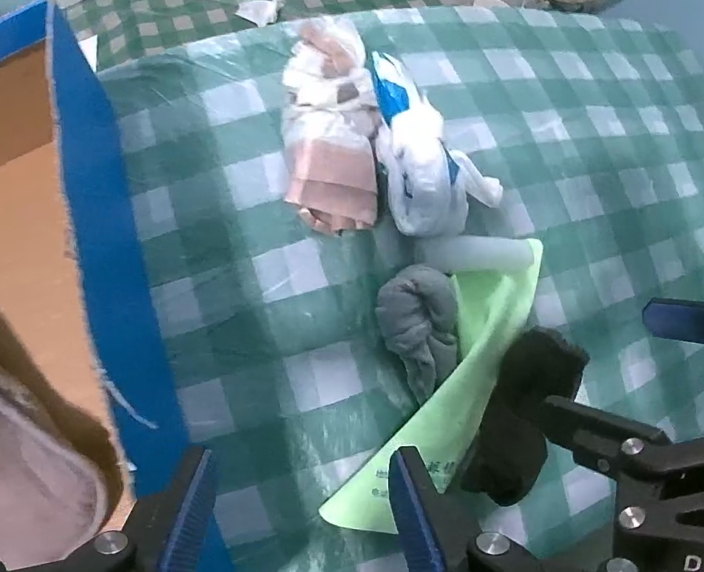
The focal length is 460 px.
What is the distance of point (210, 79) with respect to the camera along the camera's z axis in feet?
0.869

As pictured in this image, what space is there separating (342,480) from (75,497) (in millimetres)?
141

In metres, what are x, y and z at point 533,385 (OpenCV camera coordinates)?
(0.094, 0.048, 0.217)

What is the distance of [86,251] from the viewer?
134 millimetres

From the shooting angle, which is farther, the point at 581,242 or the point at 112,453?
the point at 581,242

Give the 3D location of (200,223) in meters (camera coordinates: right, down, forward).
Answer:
(-0.084, -0.036, 0.243)

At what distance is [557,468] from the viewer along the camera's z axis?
0.804 feet

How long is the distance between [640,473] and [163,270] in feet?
0.773

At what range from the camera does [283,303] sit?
24.0 cm

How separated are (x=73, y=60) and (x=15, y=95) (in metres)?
0.059

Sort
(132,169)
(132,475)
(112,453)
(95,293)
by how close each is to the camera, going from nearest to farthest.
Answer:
(132,475), (95,293), (112,453), (132,169)

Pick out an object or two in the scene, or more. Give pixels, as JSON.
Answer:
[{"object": "blue-sided cardboard box", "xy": [110, 254]}]

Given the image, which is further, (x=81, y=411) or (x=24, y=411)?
(x=81, y=411)

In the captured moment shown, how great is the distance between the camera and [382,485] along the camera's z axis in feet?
0.689

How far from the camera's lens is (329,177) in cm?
22.6

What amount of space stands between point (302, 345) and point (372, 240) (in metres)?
0.070

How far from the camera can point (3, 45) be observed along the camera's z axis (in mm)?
148

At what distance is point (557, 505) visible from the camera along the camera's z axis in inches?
9.43
